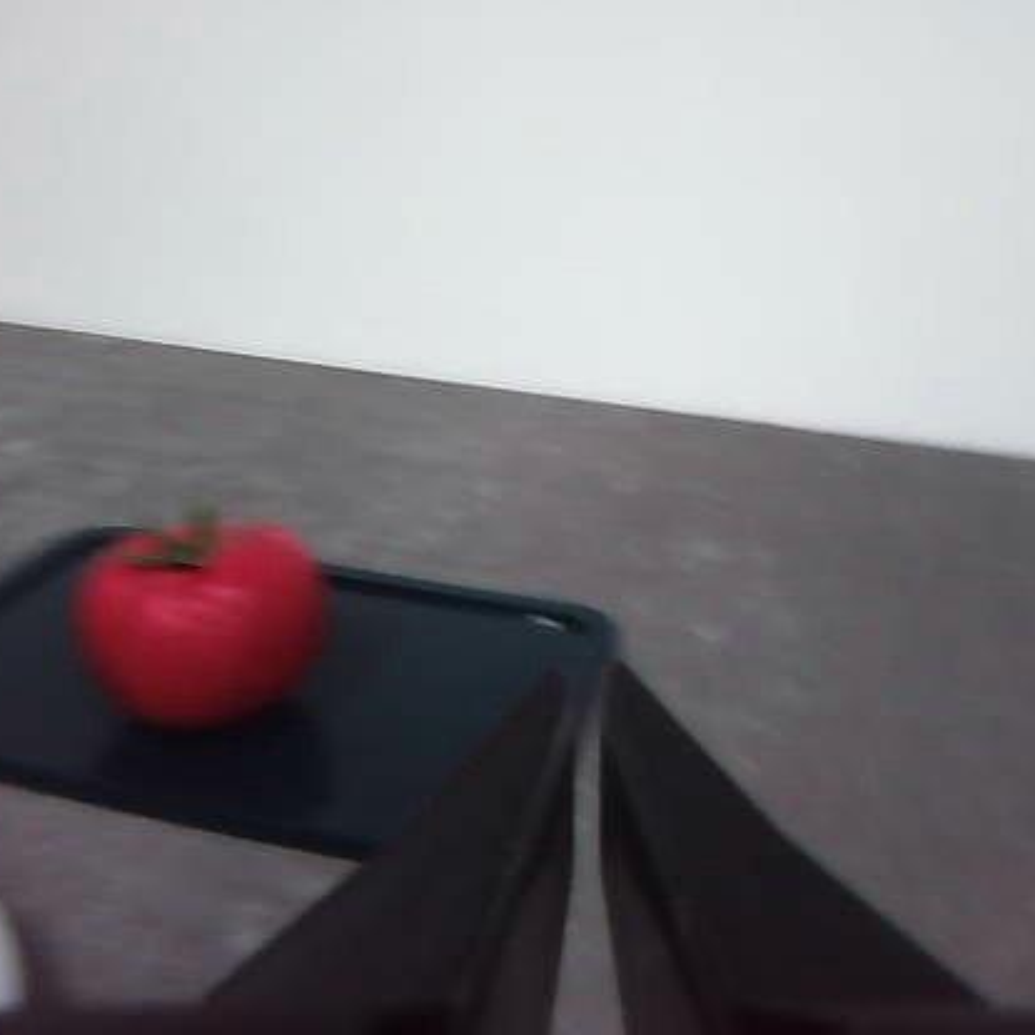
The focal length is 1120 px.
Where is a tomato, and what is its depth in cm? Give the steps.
Position in the image: (200, 619)
Edges: (175, 526), (236, 716)
Size in pixels = √((236 - 175)² + (716 - 526)²) = 200 px
Actual size ≈ 7.4 cm
Distance = focal length · actual size / size in pixels = 1120 · 7.4 / 200 = 41.4 cm
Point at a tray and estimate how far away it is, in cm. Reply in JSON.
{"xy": [440, 714], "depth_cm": 42.8}
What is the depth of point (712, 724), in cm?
43.7
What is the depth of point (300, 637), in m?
0.402
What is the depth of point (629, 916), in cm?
10.1
